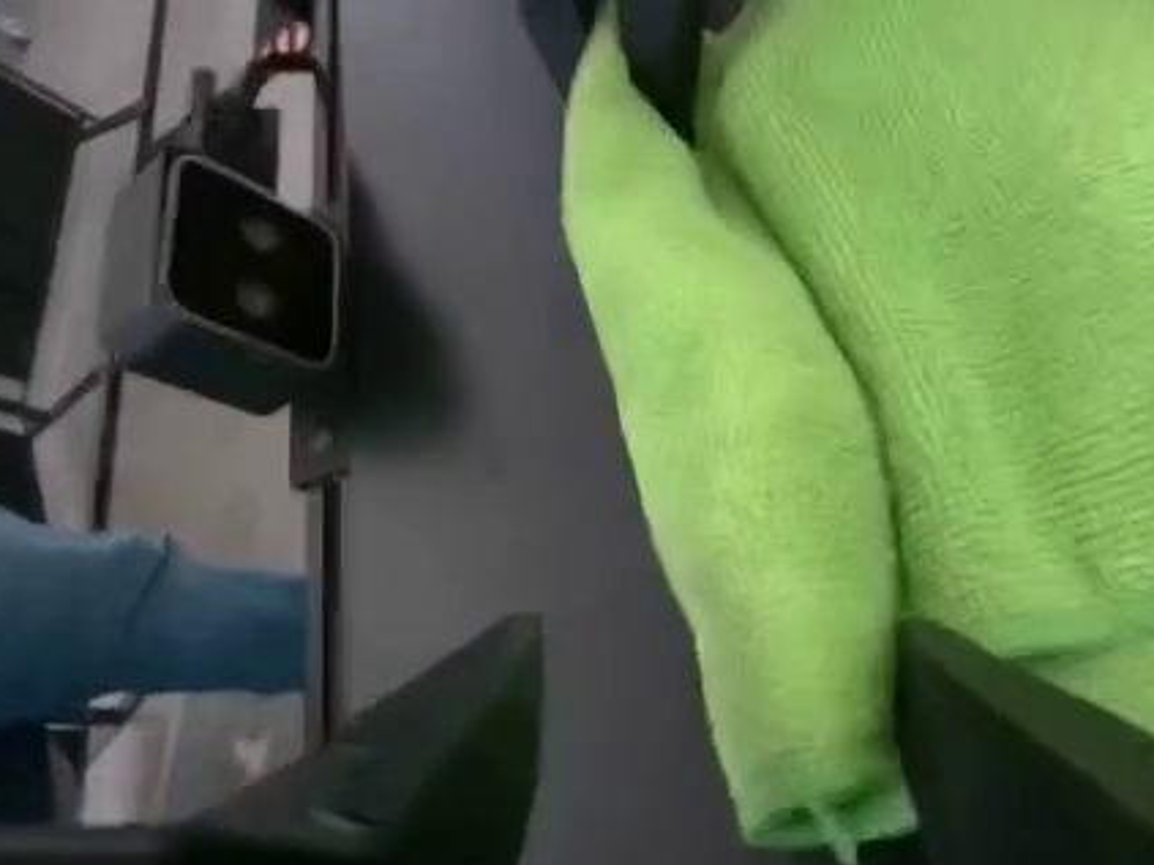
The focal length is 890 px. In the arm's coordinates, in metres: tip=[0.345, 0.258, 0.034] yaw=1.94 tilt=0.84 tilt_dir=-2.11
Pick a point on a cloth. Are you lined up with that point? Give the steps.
Cloth: at (1048, 290)
Going straight down, the gripper lands at: (731, 647)
Error right in the image ≈ 0.038 m
Error up in the image ≈ 0.050 m
Image right, in the arm's axes = (cos(yaw), sin(yaw)) = (cos(1.94), sin(1.94)) = (-0.361, 0.933)
Image up, in the arm's axes = (-sin(yaw), cos(yaw)) = (-0.933, -0.361)
Move = error right × image right + error up × image up = 0.038 × (-0.361, 0.933) + 0.050 × (-0.933, -0.361) = (-0.060, 0.017) m
Target = tip + move = (0.345, 0.258) + (-0.060, 0.017) = (0.285, 0.275) m
Distance to move = √((-0.060)² + 0.017²) = 0.062 m
Lined up (within 0.02 m)? 0.062 ≥ 0.02, so no
